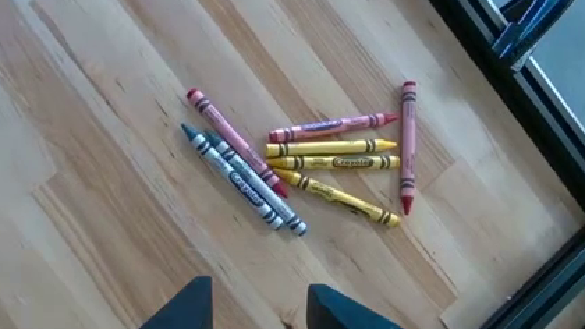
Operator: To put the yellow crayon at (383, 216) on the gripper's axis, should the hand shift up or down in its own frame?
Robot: In the gripper's frame, the vertical direction toward the yellow crayon at (383, 216) is down.
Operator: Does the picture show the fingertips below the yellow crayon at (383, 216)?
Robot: Yes.
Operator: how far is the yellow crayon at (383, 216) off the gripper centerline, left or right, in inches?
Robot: Roughly 3.6in to the right for the yellow crayon at (383, 216).
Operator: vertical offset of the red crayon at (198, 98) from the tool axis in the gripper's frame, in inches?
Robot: In the gripper's frame, the vertical correction needed to align with the red crayon at (198, 98) is 1.1in up.
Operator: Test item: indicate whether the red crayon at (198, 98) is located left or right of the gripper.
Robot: Easy: left.
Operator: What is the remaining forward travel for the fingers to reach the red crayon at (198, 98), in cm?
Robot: Looks like 19.9cm.
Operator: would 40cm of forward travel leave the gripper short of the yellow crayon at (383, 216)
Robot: No.
